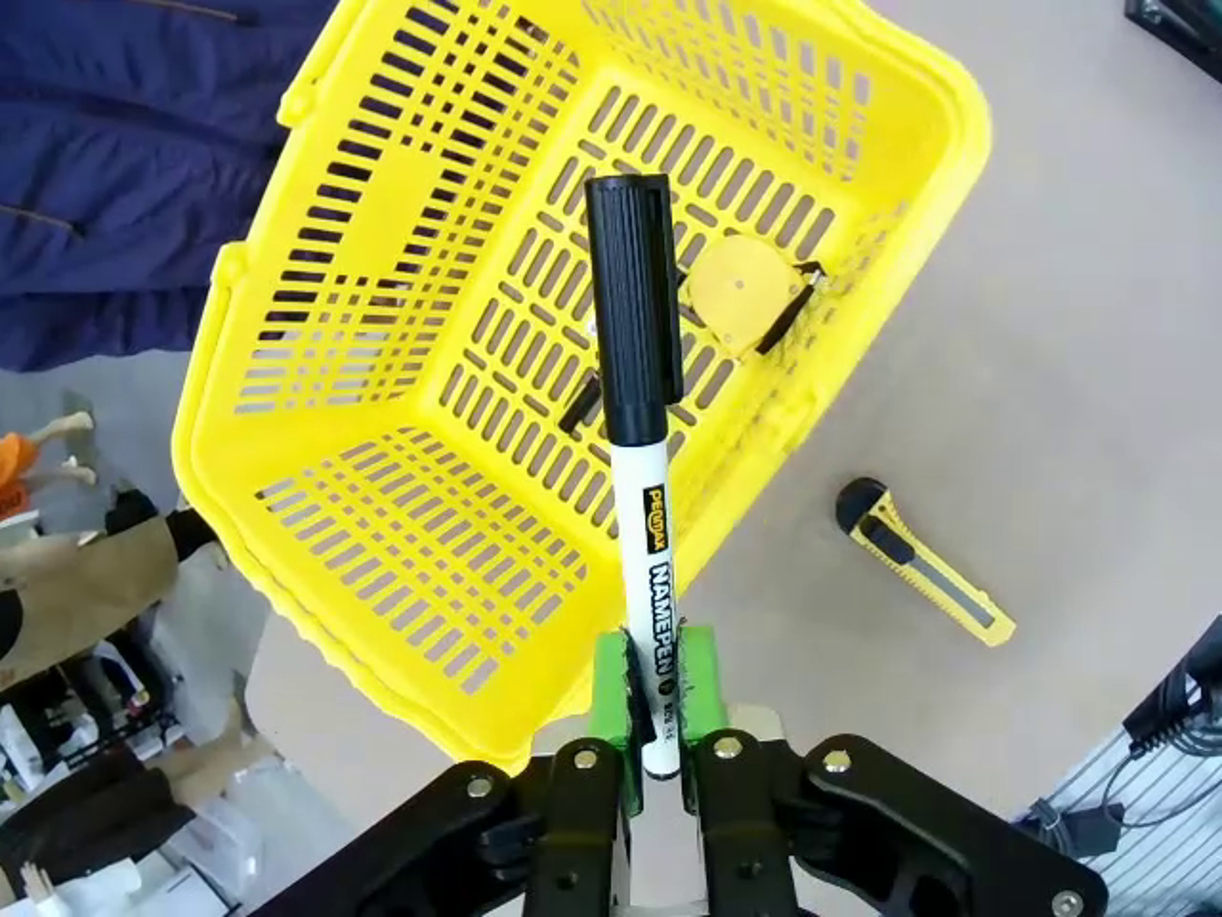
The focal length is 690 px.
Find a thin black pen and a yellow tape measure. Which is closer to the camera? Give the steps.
Thin black pen: at (577, 402), depth ≈ 43.1 cm
Yellow tape measure: at (739, 291), depth ≈ 37.0 cm
Depths: 37.0 < 43.1
Closer: yellow tape measure
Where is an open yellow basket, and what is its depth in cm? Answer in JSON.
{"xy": [384, 230], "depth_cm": 34.7}
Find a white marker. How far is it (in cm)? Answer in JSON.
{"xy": [650, 575], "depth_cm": 13.0}
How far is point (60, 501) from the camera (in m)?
2.359
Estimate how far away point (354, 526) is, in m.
0.369
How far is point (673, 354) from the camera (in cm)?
11.7
